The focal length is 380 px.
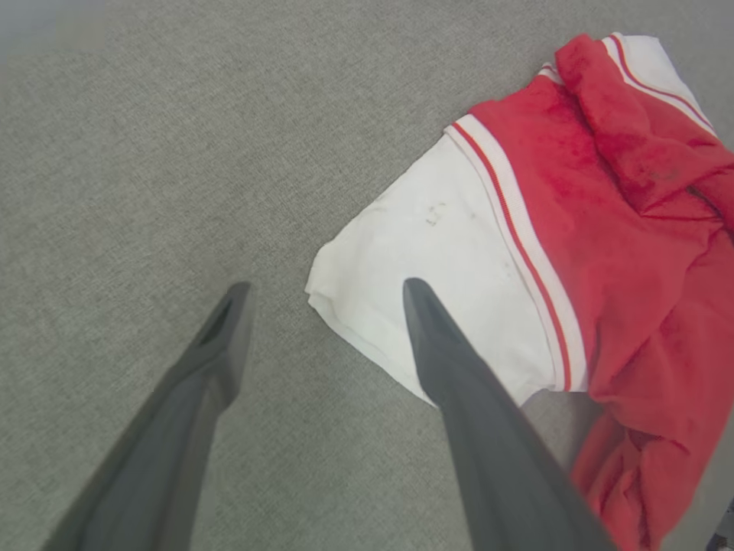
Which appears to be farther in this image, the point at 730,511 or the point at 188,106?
the point at 730,511

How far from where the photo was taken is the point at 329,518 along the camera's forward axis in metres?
0.165

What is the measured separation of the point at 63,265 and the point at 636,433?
0.278 m

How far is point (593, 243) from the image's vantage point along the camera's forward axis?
0.673 feet

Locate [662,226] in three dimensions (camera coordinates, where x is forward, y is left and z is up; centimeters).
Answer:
(21.5, -16.7, 2.8)

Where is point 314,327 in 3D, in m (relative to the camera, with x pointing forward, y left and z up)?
(0.178, 0.025, -0.025)

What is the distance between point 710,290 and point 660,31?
0.759ft

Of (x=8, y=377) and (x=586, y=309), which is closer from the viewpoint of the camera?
(x=8, y=377)

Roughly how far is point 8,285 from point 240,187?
0.366ft

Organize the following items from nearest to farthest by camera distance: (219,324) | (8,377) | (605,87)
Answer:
(219,324) → (8,377) → (605,87)

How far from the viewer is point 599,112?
0.721 ft

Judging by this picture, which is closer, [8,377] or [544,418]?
[8,377]

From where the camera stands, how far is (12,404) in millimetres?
143

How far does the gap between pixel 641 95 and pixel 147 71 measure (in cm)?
29.1

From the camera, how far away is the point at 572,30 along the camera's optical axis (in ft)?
0.875

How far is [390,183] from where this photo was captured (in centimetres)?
20.3

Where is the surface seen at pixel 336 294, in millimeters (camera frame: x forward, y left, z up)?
(181, 15, -9)

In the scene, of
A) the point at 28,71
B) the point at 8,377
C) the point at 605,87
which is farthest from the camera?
the point at 605,87

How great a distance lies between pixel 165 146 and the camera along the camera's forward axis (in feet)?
0.599

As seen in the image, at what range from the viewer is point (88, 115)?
179 mm

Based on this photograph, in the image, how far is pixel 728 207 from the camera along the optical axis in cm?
21.6

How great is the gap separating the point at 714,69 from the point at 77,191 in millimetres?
472

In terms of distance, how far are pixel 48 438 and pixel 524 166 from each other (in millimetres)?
263
